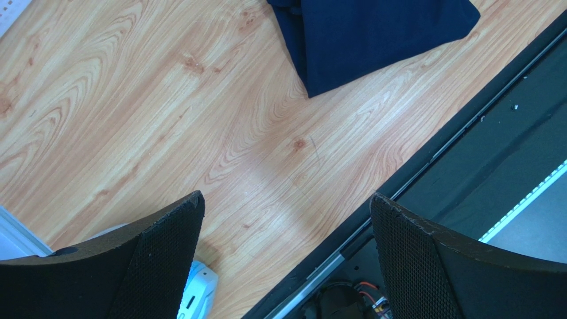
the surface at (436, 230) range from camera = 9 centimetres
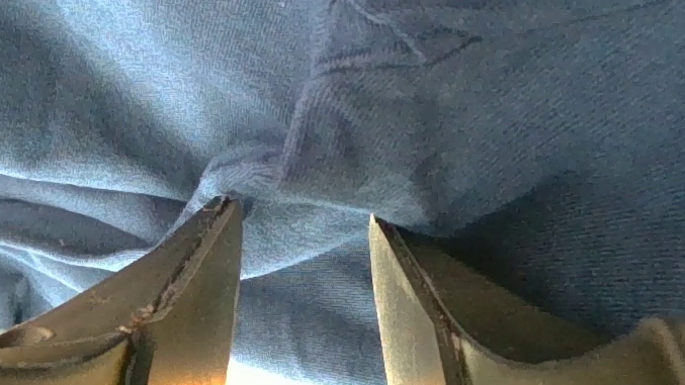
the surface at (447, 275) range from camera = 10 centimetres
